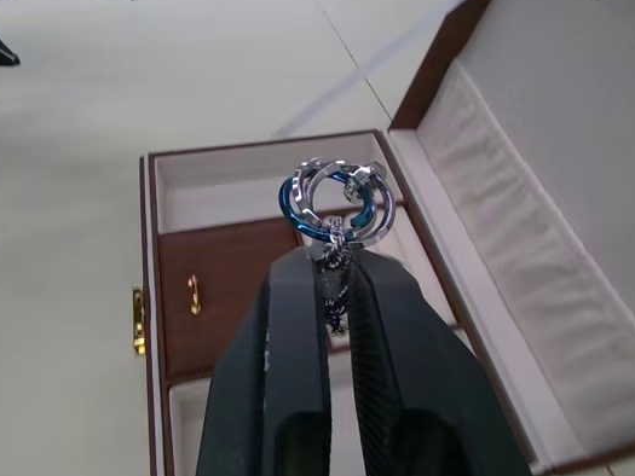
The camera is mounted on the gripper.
Query: How far is the spot at pixel (312, 286) away from the spot at pixel (167, 192) (millimeters)? Digits only.
Result: 242
Query: How far is the spot at pixel (618, 152) away from the spot at pixel (600, 443) (millimeters)? Digits only.
Result: 132
Query: How far is the spot at pixel (293, 271) away from the spot at pixel (543, 32) (millimeters)? Digits only.
Result: 219
Query: How far away from the viewer does the spot at pixel (167, 192) sit (millimeters)? Digits only.
Result: 298
Query: For the spot at pixel (312, 286) and the spot at pixel (618, 152), which is farther from the camera?
Result: spot at pixel (618, 152)
Query: Please tell me the depth of the spot at pixel (543, 32) as seen from the camera. Measure in millimeters. Digits only.
Result: 235
Query: Quick one: depth of the spot at pixel (508, 361) (millimeters)? Digits only.
Result: 250
